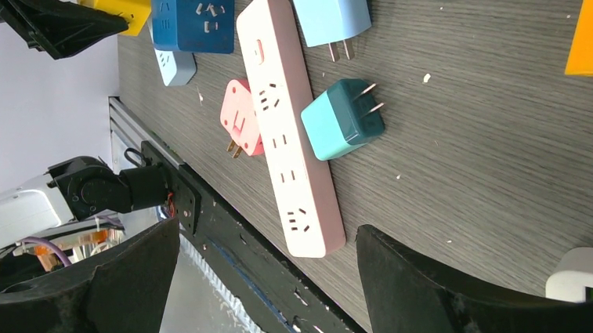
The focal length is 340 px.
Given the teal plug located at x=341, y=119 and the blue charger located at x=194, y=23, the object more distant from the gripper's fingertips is the blue charger.
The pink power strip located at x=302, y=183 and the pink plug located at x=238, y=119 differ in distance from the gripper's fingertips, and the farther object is the pink plug.
